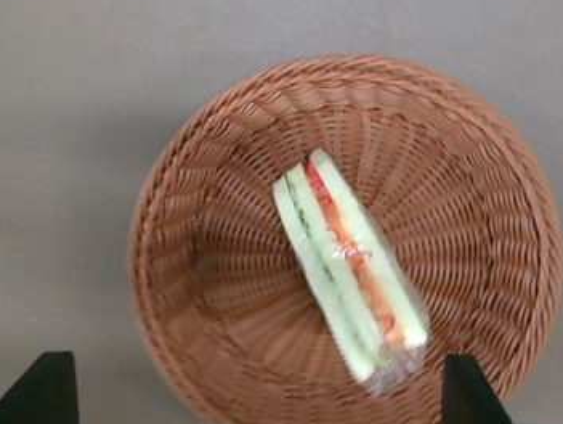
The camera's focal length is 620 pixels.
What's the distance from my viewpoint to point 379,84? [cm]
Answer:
About 39cm from the camera.
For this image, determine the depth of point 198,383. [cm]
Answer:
Roughly 46cm from the viewpoint.
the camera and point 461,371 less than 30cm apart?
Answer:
Yes
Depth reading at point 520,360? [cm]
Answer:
It's about 43cm away.
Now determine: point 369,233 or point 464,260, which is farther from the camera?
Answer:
That's point 464,260.
